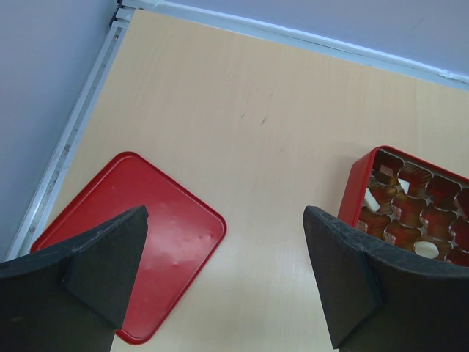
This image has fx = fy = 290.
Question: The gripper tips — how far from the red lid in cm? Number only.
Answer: 24.6

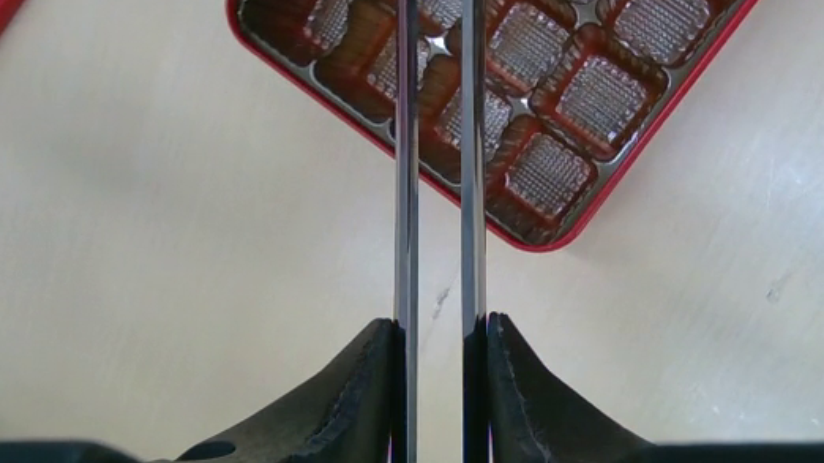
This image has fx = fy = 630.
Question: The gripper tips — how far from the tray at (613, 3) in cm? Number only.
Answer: 18.9

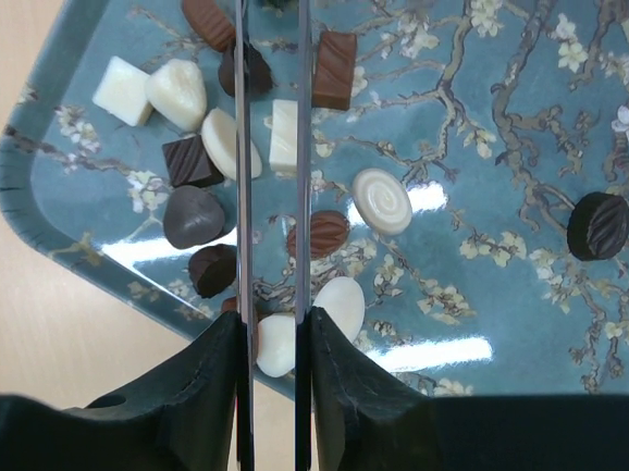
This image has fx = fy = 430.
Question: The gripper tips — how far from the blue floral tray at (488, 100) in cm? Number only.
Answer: 16.9

